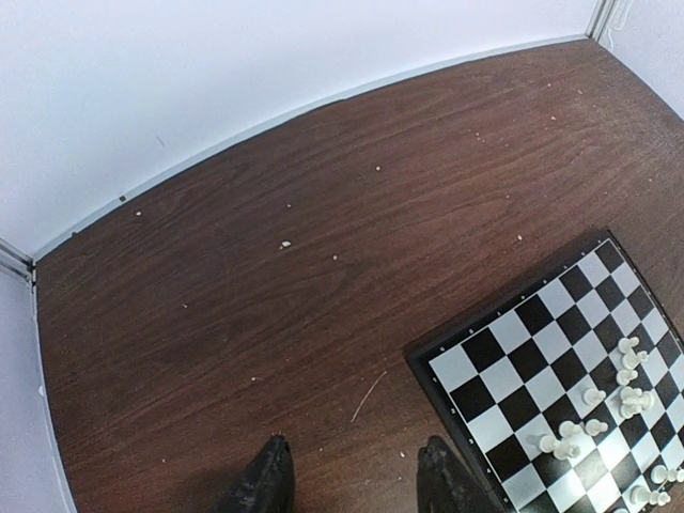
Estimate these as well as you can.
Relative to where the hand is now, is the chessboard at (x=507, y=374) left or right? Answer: right
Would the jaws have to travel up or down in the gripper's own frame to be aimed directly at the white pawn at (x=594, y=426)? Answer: down
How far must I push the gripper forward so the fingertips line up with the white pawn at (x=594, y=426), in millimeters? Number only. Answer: 114
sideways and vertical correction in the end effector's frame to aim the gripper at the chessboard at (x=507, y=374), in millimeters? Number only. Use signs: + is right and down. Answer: [135, 119]
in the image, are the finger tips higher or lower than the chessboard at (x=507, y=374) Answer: Lower.
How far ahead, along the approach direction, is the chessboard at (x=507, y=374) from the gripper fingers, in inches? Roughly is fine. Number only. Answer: 6
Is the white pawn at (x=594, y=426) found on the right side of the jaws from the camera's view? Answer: Yes.
